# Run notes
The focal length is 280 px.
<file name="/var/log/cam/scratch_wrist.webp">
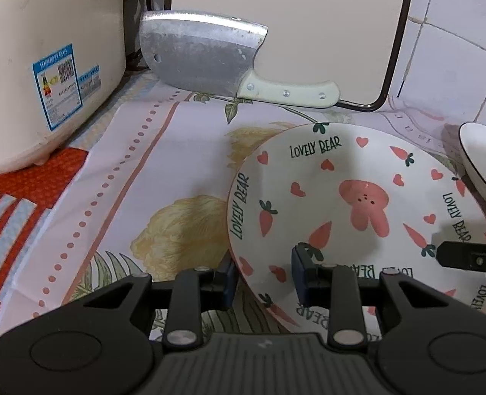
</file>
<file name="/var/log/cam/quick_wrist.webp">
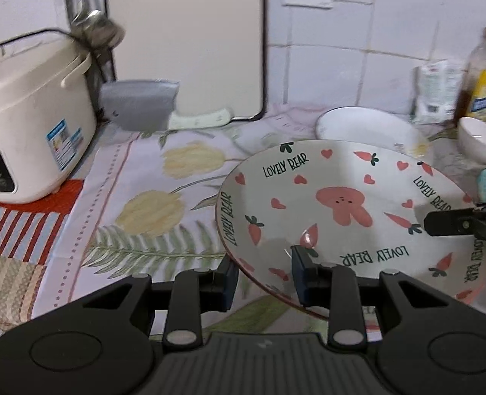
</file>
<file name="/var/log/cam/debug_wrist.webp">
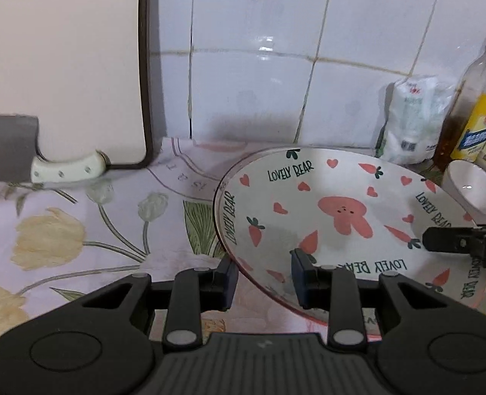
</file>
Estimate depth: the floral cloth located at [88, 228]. 10.6 in.
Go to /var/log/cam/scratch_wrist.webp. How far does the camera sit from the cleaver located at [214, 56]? 11.6 in.
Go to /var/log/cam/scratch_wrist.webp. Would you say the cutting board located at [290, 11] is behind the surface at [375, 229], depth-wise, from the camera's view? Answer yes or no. Yes.
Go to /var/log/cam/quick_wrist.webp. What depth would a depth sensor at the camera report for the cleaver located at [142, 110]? 18.7 in.
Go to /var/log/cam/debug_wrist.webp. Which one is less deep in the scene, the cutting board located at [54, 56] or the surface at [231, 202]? The surface at [231, 202].
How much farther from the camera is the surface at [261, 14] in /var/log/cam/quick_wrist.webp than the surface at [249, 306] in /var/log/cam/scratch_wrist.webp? 9.0 in.
